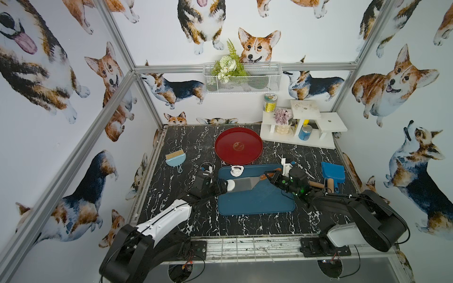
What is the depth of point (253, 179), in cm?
90.6
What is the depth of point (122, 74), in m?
0.870
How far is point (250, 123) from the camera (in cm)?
126.9
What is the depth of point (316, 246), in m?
0.755
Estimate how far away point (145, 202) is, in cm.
89.5
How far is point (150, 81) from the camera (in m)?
1.010
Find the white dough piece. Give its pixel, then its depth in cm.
(236, 171), 98.6 cm
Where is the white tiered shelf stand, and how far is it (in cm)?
(304, 124), 108.7 cm
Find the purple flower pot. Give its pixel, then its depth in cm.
(283, 117), 96.7 cm
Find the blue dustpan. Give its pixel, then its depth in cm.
(329, 170), 100.3 cm
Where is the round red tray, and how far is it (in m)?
(238, 145), 1.119 m
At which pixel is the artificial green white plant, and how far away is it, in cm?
(228, 66), 80.7 cm
